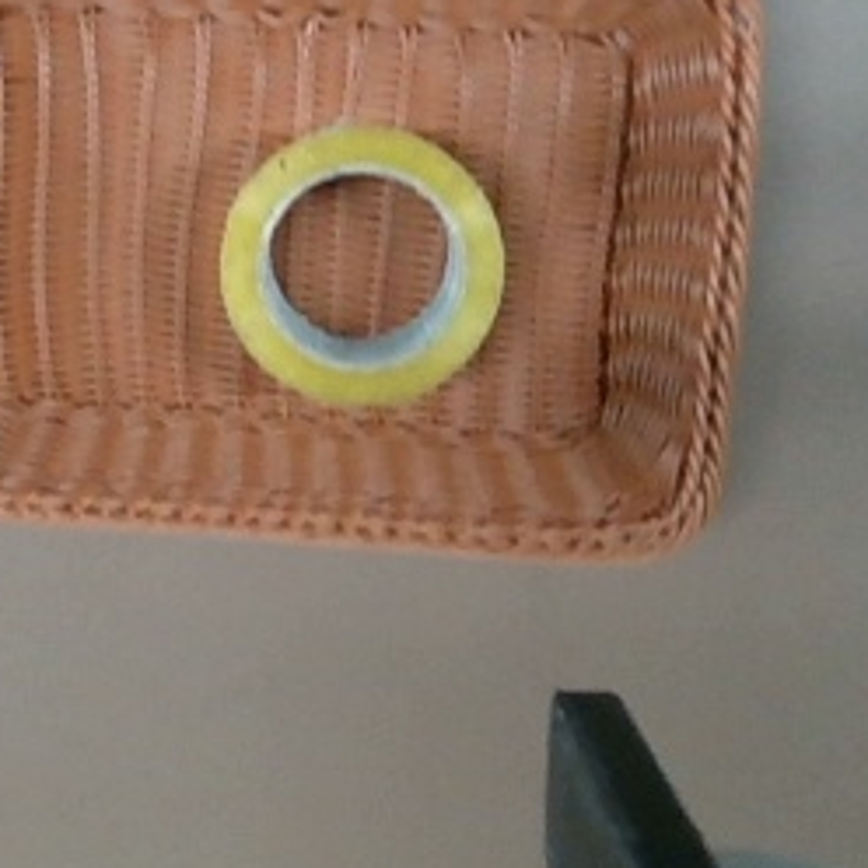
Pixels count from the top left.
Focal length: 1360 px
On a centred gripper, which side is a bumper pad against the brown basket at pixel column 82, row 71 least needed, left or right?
Right

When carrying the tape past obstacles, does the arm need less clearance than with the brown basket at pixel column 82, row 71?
Yes

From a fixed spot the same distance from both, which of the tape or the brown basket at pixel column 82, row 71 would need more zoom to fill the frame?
The tape

